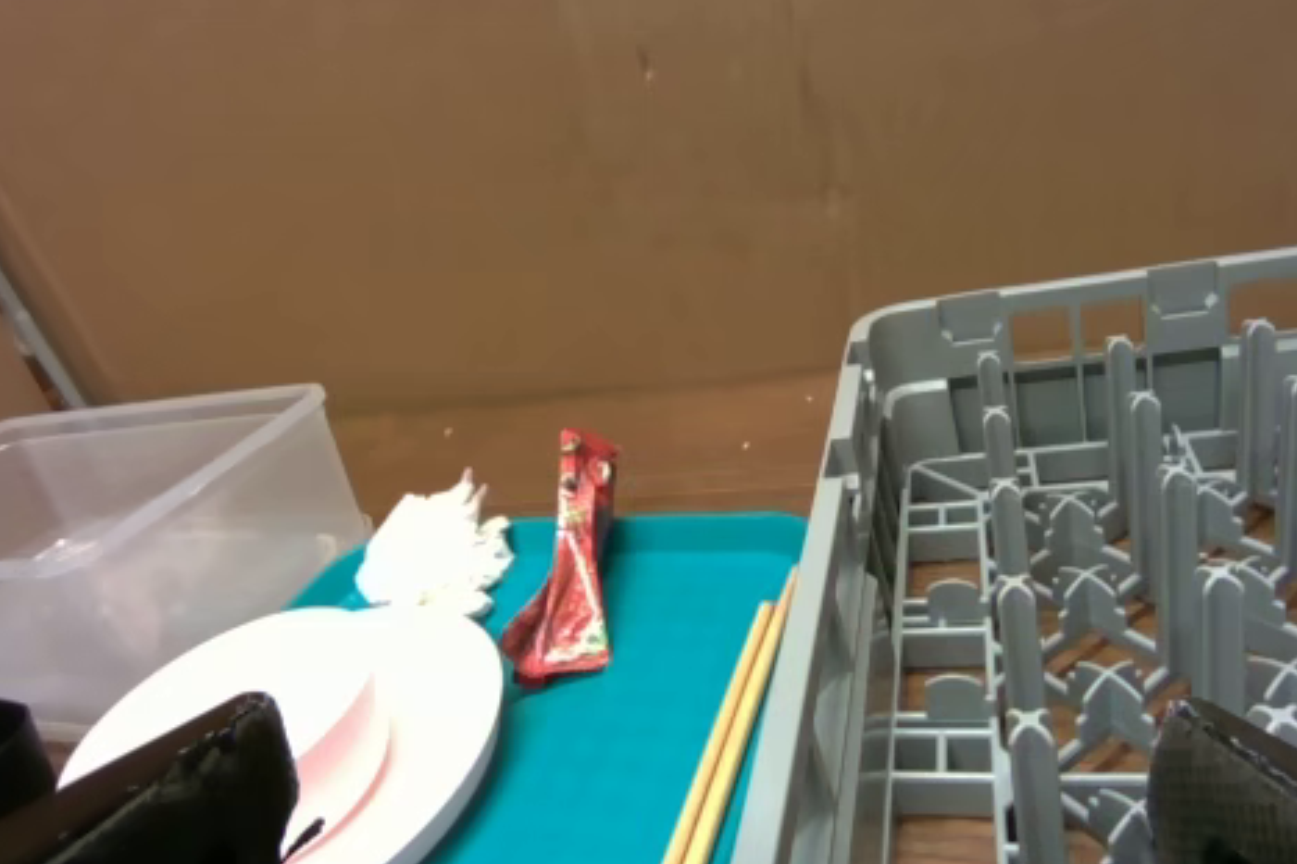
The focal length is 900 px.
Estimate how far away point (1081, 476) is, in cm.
43.9
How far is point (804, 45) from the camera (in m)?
0.55
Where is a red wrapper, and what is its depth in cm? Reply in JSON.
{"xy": [554, 637], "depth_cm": 40.7}
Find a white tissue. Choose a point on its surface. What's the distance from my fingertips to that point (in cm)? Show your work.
Where the fingertips would meet: pixel (715, 743), depth ~ 9.5 cm
White tissue: pixel (437, 559), depth ~ 48.0 cm
Ahead = object depth - fingertip depth = 48.0 - 9.5 = 38.5 cm
Right of the fingertips ~ -14.9 cm
Down from the fingertips ~ 4.4 cm
Straight-line distance = sqrt(ahead**2 + right**2 + down**2) = sqrt(38.5**2 + (-14.9)**2 + 4.4**2) = 41.5 cm
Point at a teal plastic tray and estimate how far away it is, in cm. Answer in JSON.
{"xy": [554, 845], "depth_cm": 32.0}
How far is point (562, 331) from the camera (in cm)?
69.9
